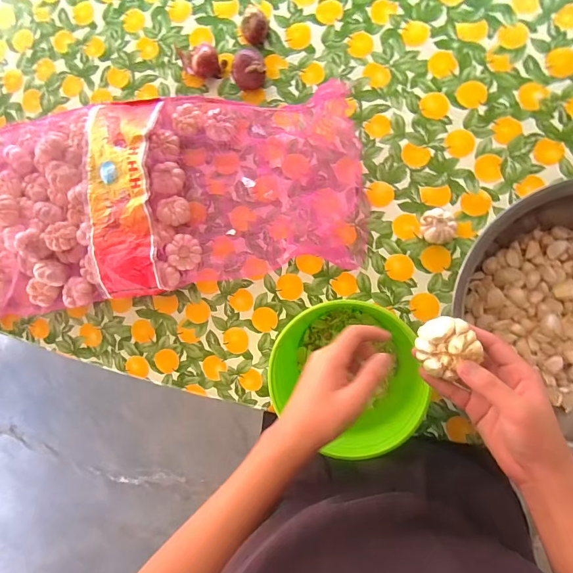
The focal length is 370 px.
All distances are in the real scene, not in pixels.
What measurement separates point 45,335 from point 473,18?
971mm

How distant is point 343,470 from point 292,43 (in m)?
0.711

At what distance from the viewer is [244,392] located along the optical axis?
2.249 ft

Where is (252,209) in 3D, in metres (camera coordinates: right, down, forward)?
(-0.062, -0.141, 0.683)

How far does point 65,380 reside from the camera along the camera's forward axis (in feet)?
4.959

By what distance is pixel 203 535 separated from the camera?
33.7cm

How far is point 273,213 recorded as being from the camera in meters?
0.681

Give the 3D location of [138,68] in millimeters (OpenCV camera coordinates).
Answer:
(-287, -424, 727)

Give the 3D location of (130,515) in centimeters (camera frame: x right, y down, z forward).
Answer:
(-61.4, 90.0, 146.9)

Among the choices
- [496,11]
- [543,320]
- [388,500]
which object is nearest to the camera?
[388,500]

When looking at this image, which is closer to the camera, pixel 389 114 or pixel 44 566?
pixel 389 114

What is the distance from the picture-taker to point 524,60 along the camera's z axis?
2.044ft

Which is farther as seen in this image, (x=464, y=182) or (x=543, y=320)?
(x=464, y=182)

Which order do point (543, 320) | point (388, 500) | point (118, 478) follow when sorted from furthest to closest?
point (118, 478), point (543, 320), point (388, 500)

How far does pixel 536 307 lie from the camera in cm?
57.1

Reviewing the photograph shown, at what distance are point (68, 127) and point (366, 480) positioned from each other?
2.516 ft

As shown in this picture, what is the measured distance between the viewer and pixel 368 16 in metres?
0.663

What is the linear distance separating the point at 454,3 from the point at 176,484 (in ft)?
5.415

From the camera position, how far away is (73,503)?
1542 mm

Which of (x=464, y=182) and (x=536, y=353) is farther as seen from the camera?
(x=464, y=182)

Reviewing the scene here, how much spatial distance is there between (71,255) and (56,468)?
1325 mm

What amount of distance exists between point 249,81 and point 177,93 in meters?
0.152

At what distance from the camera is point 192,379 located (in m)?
0.701
